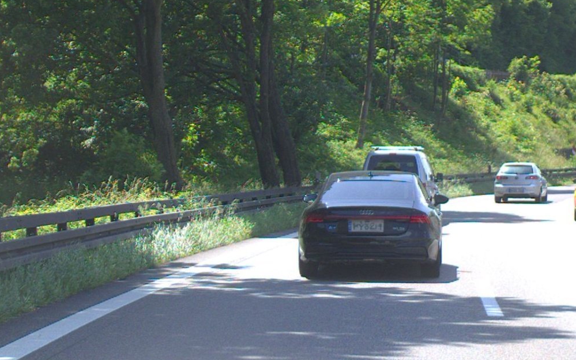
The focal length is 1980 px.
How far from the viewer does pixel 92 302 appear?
21.2m

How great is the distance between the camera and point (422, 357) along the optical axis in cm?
1553

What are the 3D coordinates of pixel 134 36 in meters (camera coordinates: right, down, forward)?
(-3.88, -3.58, 49.84)

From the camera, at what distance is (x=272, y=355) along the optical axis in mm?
15413

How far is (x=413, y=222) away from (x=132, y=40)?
28.3 meters

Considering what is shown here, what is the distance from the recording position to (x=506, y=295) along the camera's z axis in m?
23.0

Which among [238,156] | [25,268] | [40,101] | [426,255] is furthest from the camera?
[238,156]

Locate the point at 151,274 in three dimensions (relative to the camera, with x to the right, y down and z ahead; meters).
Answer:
(-1.79, 1.24, 26.02)

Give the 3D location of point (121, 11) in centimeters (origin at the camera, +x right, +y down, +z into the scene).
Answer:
(-391, -393, 4638)

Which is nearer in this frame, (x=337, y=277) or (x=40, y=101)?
(x=337, y=277)

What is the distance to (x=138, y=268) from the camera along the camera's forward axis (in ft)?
85.1

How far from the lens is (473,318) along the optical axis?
1931 cm

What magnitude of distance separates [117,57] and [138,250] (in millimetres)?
21481

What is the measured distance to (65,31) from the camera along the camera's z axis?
46.3 m

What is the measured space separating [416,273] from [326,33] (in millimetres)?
49991

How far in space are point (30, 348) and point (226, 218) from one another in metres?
19.5

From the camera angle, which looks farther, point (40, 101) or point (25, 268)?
point (40, 101)

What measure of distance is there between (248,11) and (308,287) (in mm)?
35049

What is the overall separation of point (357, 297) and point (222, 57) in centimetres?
3760

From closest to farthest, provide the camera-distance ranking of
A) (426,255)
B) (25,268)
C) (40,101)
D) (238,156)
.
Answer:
(25,268), (426,255), (40,101), (238,156)

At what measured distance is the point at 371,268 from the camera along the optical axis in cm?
2773

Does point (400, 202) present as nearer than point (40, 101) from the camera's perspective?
Yes

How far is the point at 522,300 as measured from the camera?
72.4 feet
